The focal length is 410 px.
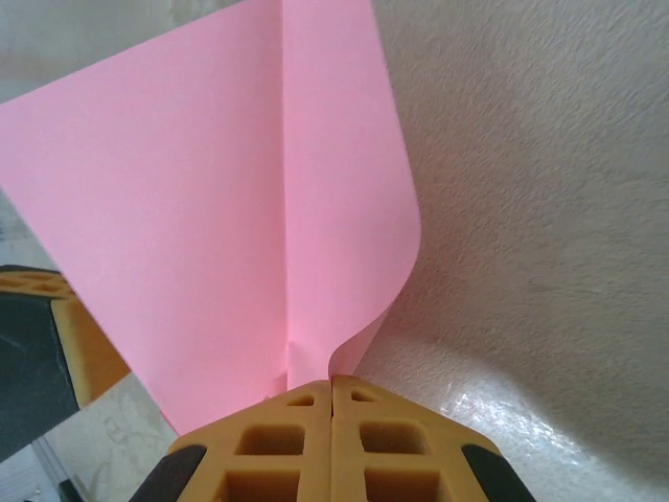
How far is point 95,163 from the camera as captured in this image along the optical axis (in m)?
0.10

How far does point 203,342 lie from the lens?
12.0 centimetres

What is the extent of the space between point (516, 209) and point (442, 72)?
36 millimetres

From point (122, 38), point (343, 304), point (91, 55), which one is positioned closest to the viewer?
point (343, 304)

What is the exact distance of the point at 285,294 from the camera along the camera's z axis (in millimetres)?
120

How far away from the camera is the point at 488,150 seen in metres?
0.09

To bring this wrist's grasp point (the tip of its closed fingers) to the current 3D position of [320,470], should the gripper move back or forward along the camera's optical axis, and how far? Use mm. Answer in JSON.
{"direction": "back", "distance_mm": 36}

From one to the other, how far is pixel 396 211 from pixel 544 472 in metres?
0.07

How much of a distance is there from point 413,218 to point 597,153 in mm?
42

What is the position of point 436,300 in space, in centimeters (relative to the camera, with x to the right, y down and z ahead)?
(2.7, 1.3, 10.5)

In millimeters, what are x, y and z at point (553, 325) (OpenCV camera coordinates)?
(47, 16, 86)

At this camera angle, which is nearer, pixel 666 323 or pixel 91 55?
pixel 666 323

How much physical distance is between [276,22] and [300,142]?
1.28 inches

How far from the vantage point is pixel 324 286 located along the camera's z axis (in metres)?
0.12

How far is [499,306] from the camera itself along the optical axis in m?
0.09

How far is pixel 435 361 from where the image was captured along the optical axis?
108 mm

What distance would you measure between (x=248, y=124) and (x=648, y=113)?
0.09m

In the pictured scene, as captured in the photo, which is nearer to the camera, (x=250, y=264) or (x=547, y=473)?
(x=547, y=473)

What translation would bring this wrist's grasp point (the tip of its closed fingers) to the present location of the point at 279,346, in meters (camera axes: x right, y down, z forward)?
(-0.016, -0.005, 0.028)

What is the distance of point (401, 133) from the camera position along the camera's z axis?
104 mm

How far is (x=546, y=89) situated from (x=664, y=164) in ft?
0.08

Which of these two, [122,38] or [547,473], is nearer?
[547,473]

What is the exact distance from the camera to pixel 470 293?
98 mm

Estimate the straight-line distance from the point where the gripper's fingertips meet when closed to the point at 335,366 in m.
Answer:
0.01

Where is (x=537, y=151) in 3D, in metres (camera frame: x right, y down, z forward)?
(0.042, -0.020, 0.083)

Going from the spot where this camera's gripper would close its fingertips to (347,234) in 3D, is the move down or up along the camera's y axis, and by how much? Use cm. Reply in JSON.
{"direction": "up", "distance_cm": 3.8}

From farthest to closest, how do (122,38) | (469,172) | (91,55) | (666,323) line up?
(91,55) → (122,38) → (469,172) → (666,323)
